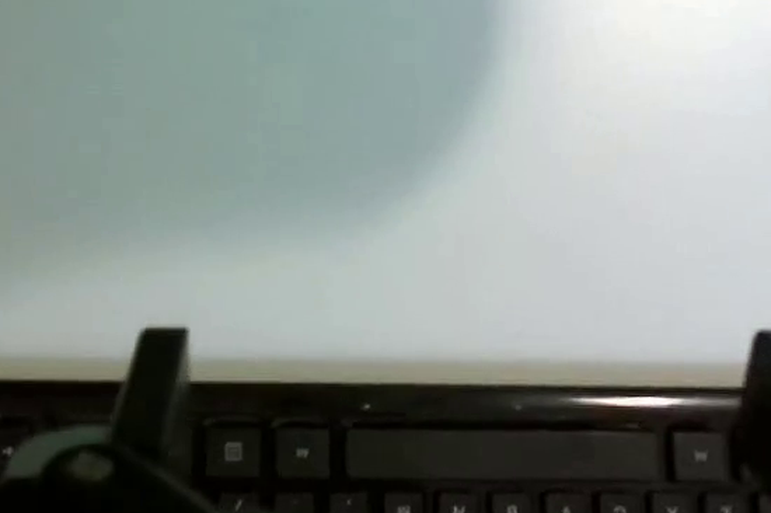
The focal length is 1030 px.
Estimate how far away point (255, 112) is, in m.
0.382
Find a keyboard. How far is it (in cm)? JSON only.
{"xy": [547, 487], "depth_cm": 36.0}
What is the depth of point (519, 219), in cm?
38.3
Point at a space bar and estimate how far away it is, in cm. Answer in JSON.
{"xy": [485, 454], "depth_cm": 35.8}
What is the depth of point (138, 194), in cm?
37.7
